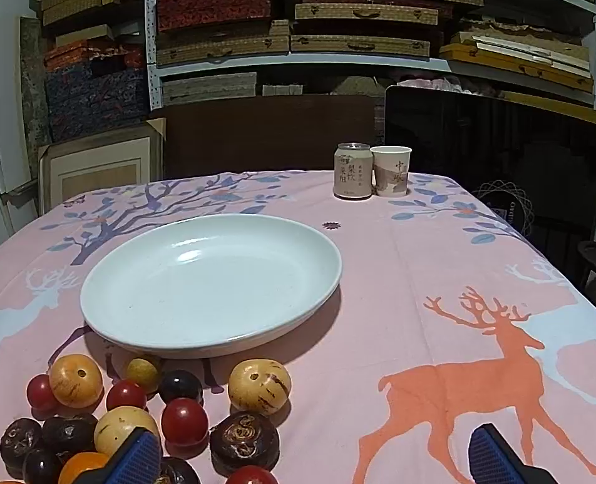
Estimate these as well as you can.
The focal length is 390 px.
The distance between the lens and the point at <298, 126> is 1.47 metres.
In camera coordinates, the point at <440, 132> has a depth of 1.34 metres.
Measured from the camera, the point at <452, 106> is 1.30 metres away.
